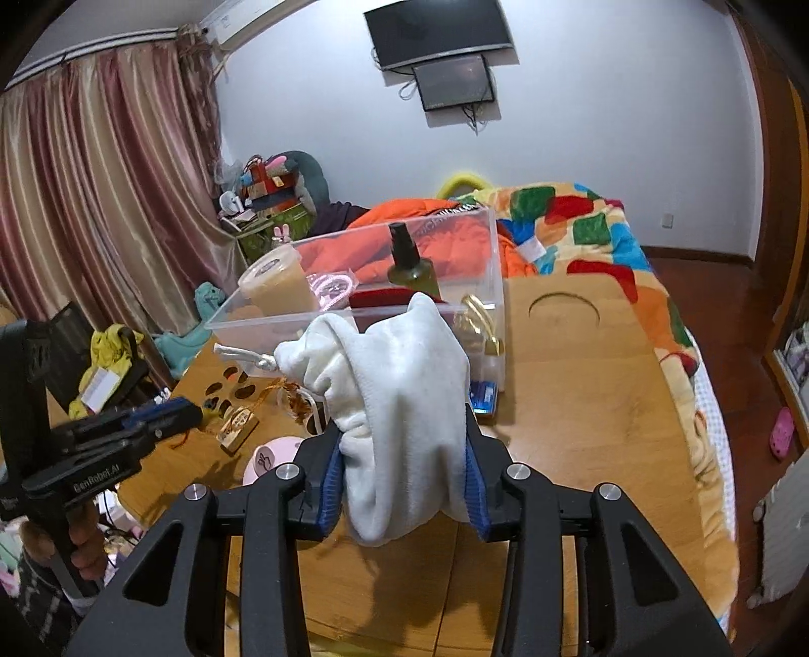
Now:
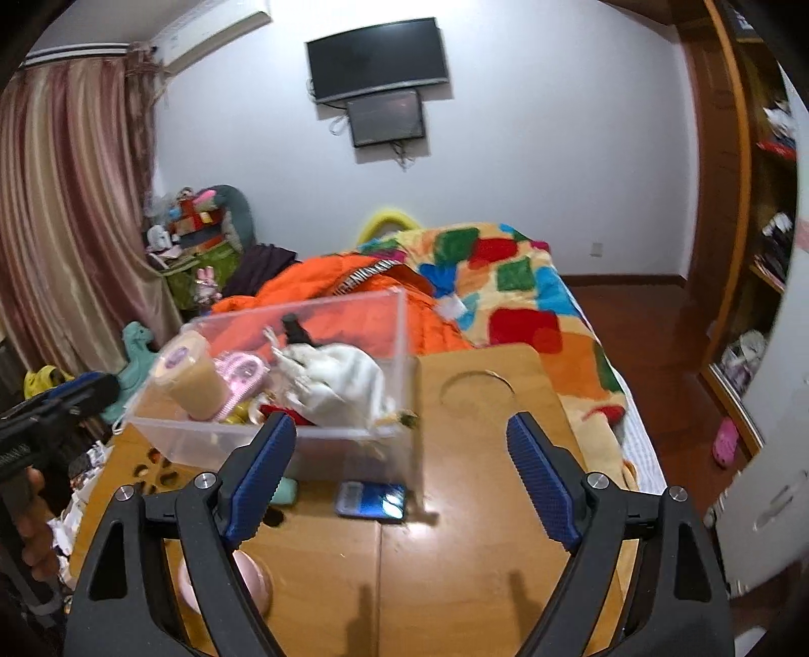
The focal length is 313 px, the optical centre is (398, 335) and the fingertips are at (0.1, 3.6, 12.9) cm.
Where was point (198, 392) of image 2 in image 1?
[288, 299]
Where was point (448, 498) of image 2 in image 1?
[538, 403]
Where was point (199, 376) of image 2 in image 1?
[291, 283]
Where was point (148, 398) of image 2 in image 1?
[234, 304]
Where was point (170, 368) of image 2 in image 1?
[261, 275]
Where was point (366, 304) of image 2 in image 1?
[453, 230]
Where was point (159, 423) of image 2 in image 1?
[245, 322]
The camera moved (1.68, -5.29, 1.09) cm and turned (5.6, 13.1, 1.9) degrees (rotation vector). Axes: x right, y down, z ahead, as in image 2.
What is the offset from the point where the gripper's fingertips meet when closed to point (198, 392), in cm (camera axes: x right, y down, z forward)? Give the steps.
Match in image 1: (288, 299)
Lens distortion: too large to triangulate
Depth ~ 23.1 cm
Right of the camera ~ -17.6 cm
Down from the camera ~ 5.0 cm
Offset = (right, down, depth) - fingertips = (-17.6, 5.0, 23.1) - (0.1, 3.6, 12.9) = (-17.7, 1.4, 10.2) cm
Would closing now pinch that exact spot? no
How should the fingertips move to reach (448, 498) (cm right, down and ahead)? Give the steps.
Match in image 1: (538, 403)
Lens distortion: too large to triangulate
Depth ~ 20.1 cm
Right of the camera ~ 3.6 cm
Down from the camera ~ 11.7 cm
Offset = (right, down, depth) - fingertips = (3.6, 11.7, 20.1) - (0.1, 3.6, 12.9) = (3.5, 8.1, 7.2) cm
Would closing now pinch that exact spot? no
